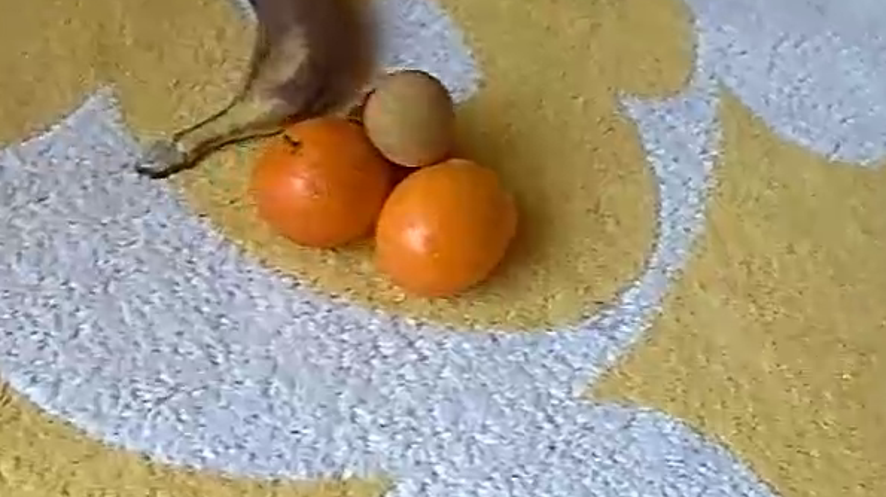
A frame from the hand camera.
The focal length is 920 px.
If the brown overripe banana were pushed a little toward the right edge of the frame, would it get farther from the centre? Answer: No.
A hand reaching in from which edge of the photo is less likely to knock the brown overripe banana, right or left? Answer: Right.
